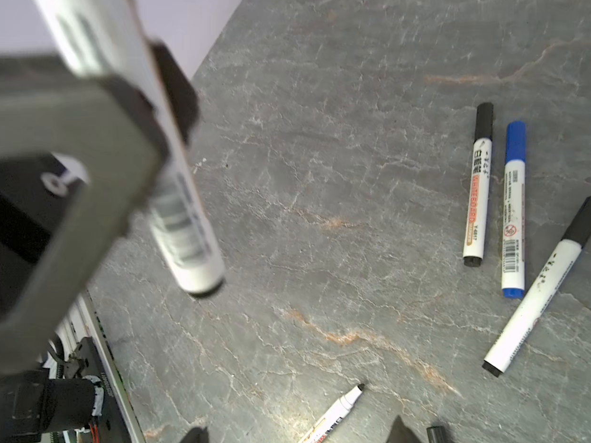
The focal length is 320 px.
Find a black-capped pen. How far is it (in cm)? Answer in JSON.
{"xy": [478, 186], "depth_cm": 26.3}
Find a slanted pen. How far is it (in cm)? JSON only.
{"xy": [547, 284], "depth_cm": 22.4}
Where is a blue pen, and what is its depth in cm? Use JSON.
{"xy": [514, 206], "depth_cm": 24.6}
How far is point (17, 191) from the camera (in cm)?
9.2
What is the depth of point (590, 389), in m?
0.21
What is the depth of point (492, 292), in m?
0.25
